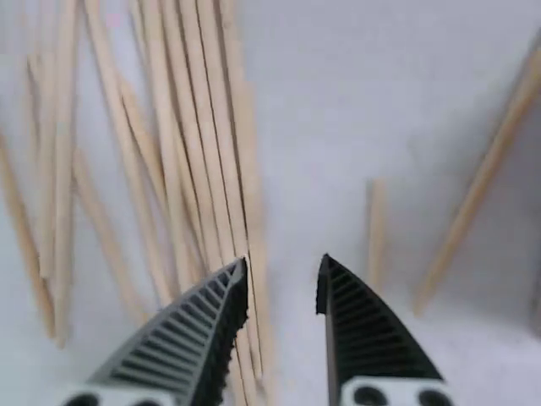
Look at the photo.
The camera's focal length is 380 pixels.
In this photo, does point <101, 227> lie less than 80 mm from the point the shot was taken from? nope
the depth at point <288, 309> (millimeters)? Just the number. 178
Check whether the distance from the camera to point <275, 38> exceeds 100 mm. yep
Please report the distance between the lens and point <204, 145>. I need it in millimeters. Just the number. 157
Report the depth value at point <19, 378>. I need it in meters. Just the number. 0.210
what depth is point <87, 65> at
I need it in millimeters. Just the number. 155
